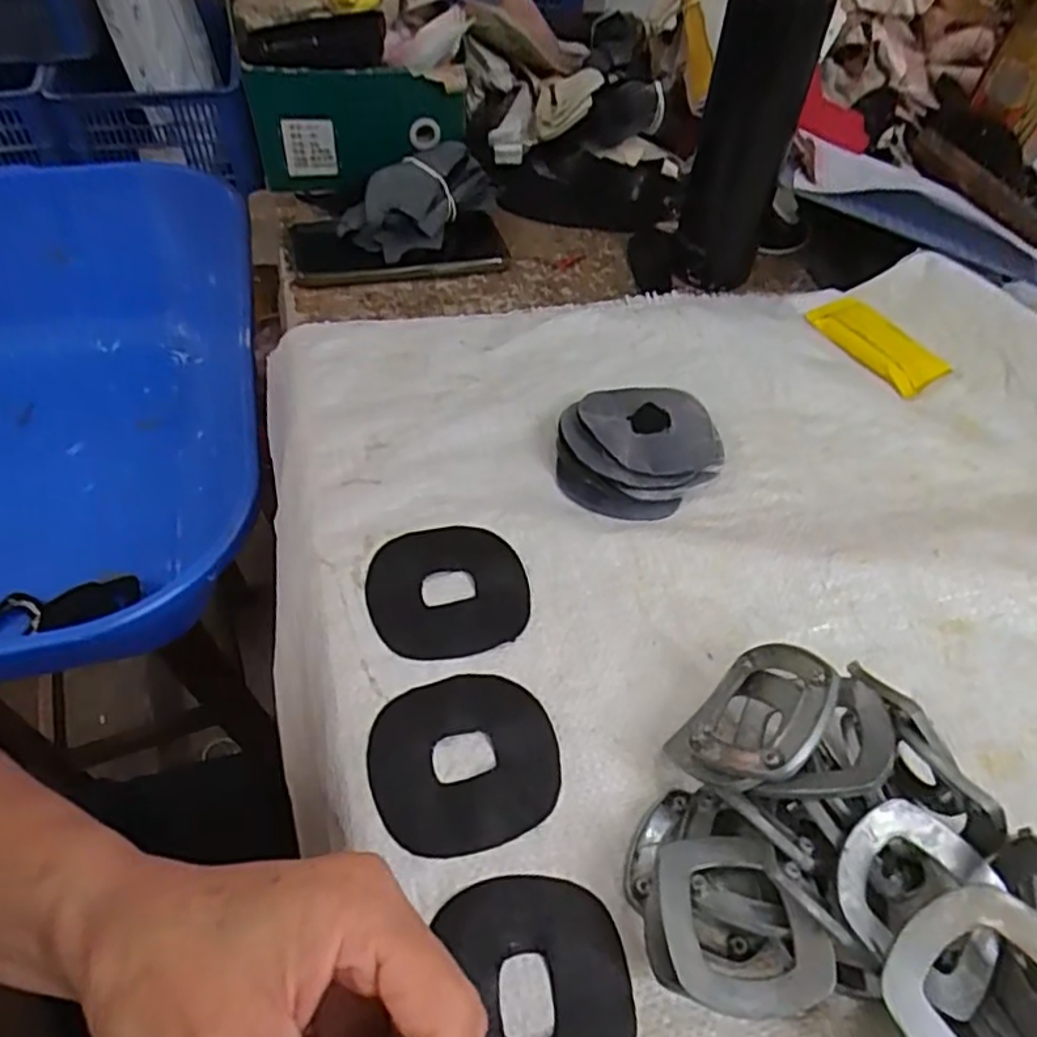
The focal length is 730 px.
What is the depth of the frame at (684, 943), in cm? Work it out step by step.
Opposite edges: (646, 935), (828, 936)
Real span ≈ 6.6 cm
Apparent span = √((828 − 646)² + (936 − 935)²) = 182 px
Depth = focal length × real span ÷ apparent span = 730 × 6.6 ÷ 182 = 26.5 cm
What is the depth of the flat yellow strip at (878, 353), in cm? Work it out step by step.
Opposite edges: (825, 304), (928, 384)
Real span ≈ 9.5 cm
Apparent span = √((928 − 825)² + (384 − 304)²) = 130 px
Depth = focal length × real span ÷ apparent span = 730 × 9.5 ÷ 130 = 53.3 cm
